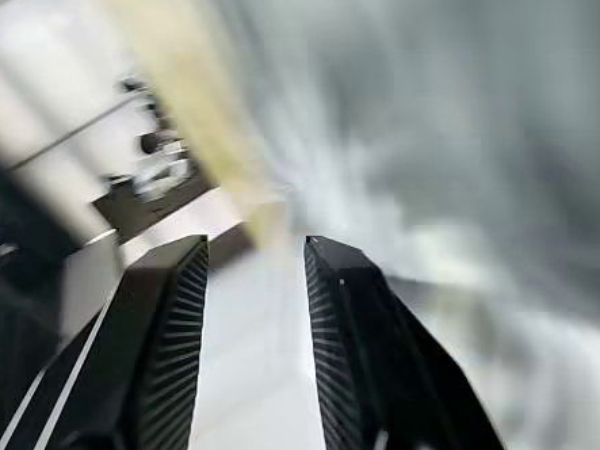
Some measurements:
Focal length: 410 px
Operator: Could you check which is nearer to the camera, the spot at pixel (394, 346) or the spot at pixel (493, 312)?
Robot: spot at pixel (394, 346)
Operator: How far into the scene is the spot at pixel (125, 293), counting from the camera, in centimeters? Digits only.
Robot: 6.8
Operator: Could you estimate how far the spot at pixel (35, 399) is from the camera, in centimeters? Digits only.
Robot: 5.7
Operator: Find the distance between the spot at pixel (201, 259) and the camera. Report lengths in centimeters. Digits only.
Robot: 8.8
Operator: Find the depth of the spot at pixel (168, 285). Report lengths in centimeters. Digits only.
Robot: 6.8
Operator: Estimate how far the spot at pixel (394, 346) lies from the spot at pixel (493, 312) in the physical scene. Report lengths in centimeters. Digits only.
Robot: 4.1
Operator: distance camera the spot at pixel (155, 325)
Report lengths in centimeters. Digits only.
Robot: 6.1
